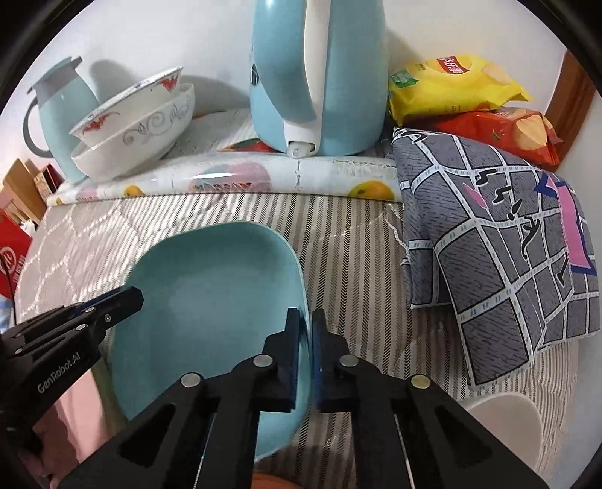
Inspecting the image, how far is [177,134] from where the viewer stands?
0.22 m

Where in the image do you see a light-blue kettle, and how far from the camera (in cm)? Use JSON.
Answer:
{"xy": [320, 75], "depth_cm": 13.5}

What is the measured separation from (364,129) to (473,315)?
17.9 centimetres

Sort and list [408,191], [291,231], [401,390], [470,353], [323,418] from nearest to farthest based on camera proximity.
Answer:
[401,390] < [470,353] < [323,418] < [408,191] < [291,231]

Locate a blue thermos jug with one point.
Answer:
(64, 105)

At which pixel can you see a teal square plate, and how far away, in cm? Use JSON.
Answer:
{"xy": [211, 293], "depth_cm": 15.8}

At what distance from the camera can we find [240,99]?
0.29m

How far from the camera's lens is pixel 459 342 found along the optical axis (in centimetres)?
13.4

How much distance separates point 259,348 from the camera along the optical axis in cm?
14.0

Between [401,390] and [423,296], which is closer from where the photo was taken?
[401,390]

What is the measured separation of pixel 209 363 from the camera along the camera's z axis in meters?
0.14

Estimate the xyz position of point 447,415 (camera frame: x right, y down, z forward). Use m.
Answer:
(0.043, 0.048, 0.048)

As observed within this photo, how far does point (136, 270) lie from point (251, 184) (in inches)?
4.64

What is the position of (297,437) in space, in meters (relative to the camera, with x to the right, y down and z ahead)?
(-0.005, 0.112, 0.112)

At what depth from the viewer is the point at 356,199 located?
0.19 metres

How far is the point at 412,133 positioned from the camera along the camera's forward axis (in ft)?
0.47

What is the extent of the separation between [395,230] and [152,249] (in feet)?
0.62

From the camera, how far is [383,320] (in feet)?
0.48

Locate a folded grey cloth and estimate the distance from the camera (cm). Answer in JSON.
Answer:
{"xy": [489, 245], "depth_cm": 9.6}

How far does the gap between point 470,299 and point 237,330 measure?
0.14 metres

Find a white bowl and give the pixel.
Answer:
[500, 425]

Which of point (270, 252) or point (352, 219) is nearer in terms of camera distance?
point (270, 252)
